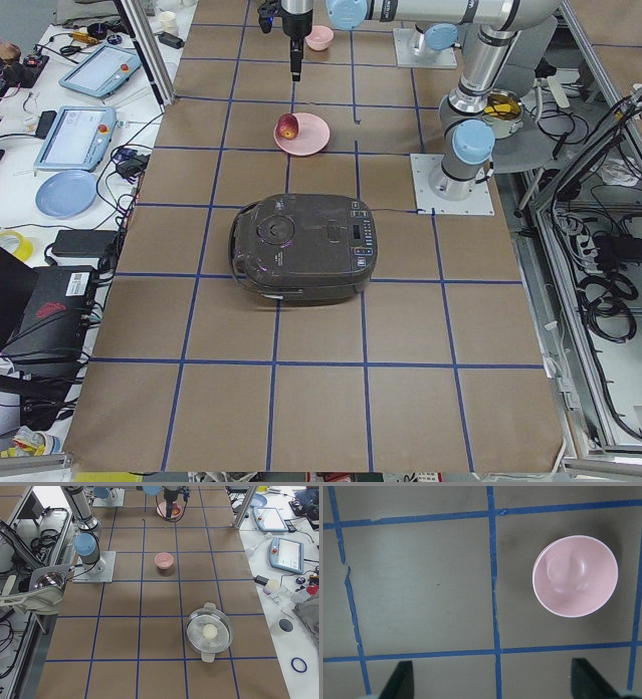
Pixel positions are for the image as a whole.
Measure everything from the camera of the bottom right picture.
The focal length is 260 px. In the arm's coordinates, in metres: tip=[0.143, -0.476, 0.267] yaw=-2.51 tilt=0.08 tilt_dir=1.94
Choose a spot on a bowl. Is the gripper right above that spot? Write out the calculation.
Bowl: at (575, 576)
Where the gripper would land: (482, 578)
Gap right in the image ≈ 0.146 m
Gap up in the image ≈ 0.001 m
Image right, in the arm's axes = (cos(yaw), sin(yaw)) = (cos(-2.51), sin(-2.51)) = (-0.807, -0.590)
Image up, in the arm's axes = (-sin(yaw), cos(yaw)) = (0.590, -0.807)
Move = gap right * image right + gap up * image up = 0.146 * (-0.807, -0.590) + 0.001 * (0.590, -0.807) = (-0.117, -0.087) m
New position = tip + move = (0.143, -0.476) + (-0.117, -0.087) = (0.026, -0.563) m
Length of the move = sqrt((-0.117)^2 + (-0.087)^2) = 0.146 m
Lined up (within 0.02 m)? 0.146 >= 0.02, so no
